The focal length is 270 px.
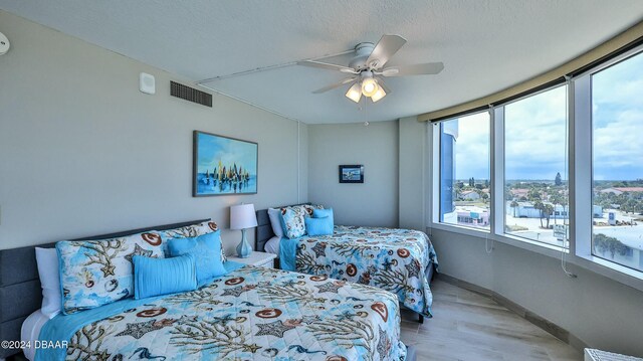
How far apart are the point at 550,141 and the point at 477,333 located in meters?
2.06

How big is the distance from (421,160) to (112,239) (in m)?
3.94

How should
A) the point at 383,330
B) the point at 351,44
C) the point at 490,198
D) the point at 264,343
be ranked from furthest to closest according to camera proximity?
1. the point at 490,198
2. the point at 351,44
3. the point at 383,330
4. the point at 264,343

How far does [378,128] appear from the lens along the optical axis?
4.71m

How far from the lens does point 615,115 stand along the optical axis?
213cm

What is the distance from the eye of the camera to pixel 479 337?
2543 mm

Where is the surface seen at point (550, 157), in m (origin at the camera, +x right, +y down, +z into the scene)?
(2.35, -0.24, 2.76)

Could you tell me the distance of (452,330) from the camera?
105 inches

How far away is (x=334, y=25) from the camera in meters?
1.77

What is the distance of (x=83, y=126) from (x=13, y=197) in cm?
62

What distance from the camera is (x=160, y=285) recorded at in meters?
1.83

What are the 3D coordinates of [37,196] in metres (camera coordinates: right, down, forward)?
(-1.88, 0.11, 1.78)

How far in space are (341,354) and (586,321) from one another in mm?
2469

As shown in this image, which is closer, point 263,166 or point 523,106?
point 523,106

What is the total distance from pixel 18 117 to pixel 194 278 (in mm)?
1514

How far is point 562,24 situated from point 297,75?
80.0 inches

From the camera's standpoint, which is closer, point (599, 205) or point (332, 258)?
point (599, 205)

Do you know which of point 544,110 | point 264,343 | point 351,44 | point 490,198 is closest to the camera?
point 264,343

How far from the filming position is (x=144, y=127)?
237 cm

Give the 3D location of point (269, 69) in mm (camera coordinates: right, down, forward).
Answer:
(-479, -1024, 2490)

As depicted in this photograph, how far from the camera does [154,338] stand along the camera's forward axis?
134cm

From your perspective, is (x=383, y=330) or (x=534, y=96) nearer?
(x=383, y=330)

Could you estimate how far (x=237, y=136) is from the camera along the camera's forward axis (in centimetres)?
340
